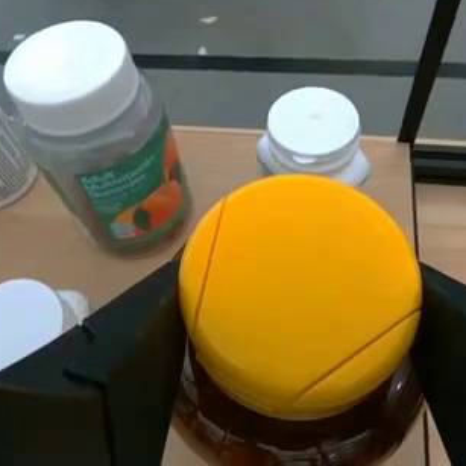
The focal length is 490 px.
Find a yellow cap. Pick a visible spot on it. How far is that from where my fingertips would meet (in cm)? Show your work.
Where the fingertips would meet: at (299, 280), depth: about 10.9 cm
Yellow cap: at (302, 286), depth: about 9.0 cm
Forward = object depth - fingertip depth = 9.0 - 10.9 = -1.9 cm
Right of the fingertips: about -0.1 cm
Down from the fingertips: about -0.2 cm
Straight-line distance = sqrt(forward^2 + right^2 + down^2) = sqrt((-1.9)^2 + (-0.1)^2 + (-0.2)^2) = 1.9 cm
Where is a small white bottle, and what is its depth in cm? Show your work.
Position in the image: (308, 144)
Edge pixels: (267, 127), (359, 139)
Apparent size = sqrt((359 - 267)^2 + (139 - 127)^2) = 93 px
Real size: about 3.8 cm
Depth = focal length * real size / apparent size = 490 * 3.8 / 93 = 20.0 cm
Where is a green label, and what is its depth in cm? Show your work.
Position in the image: (132, 190)
Edge pixels: (98, 219), (180, 164)
Apparent size = sqrt((180 - 98)^2 + (219 - 164)^2) = 99 px
Real size: about 4.7 cm
Depth = focal length * real size / apparent size = 490 * 4.7 / 99 = 23.3 cm
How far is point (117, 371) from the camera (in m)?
0.06
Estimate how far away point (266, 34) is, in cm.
172.2
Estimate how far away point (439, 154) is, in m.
0.33
